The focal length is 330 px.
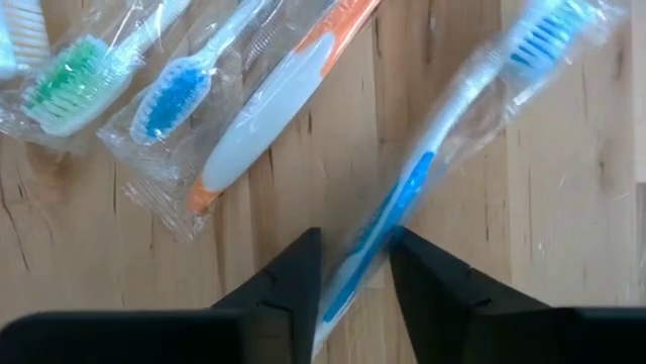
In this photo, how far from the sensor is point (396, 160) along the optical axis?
10.5 centimetres

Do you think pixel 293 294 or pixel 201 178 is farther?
pixel 201 178

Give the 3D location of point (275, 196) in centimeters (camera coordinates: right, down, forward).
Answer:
(-1.7, 0.5, 10.4)

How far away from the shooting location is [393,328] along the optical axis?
0.11 meters

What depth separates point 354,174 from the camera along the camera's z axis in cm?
10.5

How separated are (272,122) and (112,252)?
0.07 meters

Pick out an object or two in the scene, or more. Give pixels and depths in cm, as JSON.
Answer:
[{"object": "blue toothbrush", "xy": [443, 131], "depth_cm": 10.3}]

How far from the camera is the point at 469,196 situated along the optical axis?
105 millimetres

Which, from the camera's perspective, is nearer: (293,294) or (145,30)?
(293,294)

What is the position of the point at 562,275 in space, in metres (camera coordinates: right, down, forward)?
(0.077, 0.031, 0.107)

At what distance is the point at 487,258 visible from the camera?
10.6cm

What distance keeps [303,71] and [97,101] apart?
6.3cm

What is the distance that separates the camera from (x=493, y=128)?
0.345 ft

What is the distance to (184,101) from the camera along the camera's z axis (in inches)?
3.72

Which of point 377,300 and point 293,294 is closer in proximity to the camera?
point 293,294

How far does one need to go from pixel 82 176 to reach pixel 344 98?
8.7 centimetres

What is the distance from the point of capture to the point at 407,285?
0.09 meters

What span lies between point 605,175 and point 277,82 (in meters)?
0.11
